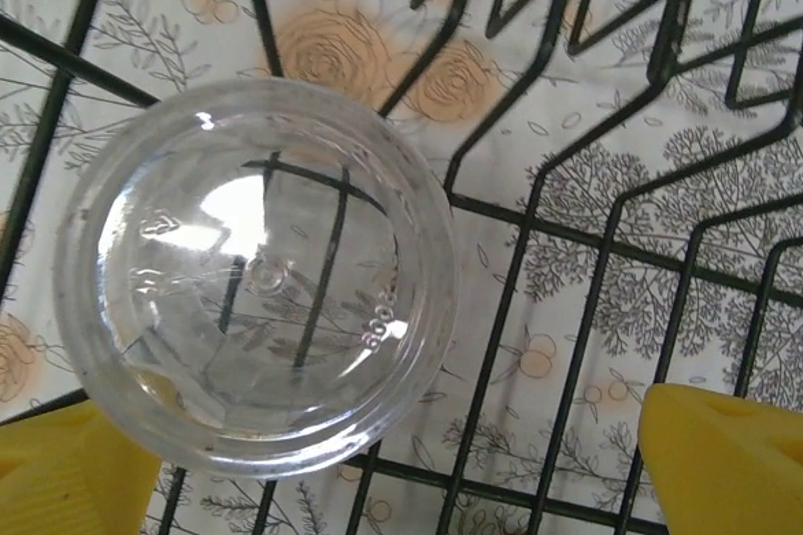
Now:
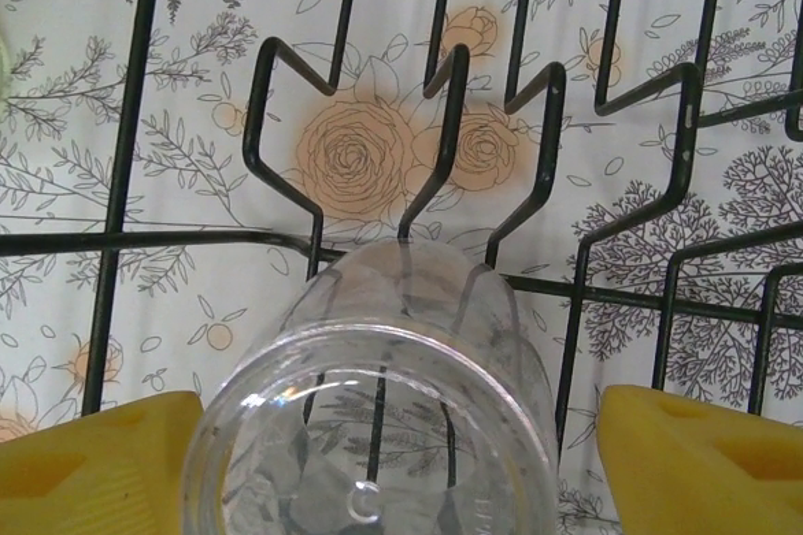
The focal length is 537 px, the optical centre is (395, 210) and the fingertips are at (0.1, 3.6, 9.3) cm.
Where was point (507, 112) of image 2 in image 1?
[489, 37]
